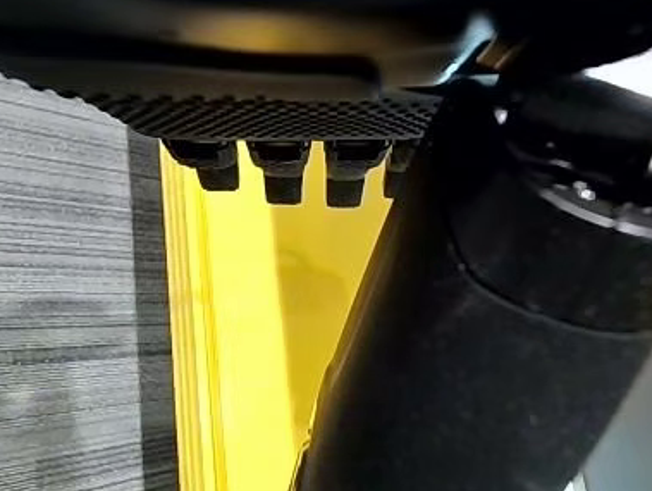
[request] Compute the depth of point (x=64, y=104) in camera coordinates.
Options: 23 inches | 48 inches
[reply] 23 inches
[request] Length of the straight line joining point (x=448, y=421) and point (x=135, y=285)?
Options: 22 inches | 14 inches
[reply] 22 inches
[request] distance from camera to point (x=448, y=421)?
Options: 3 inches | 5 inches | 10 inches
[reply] 3 inches
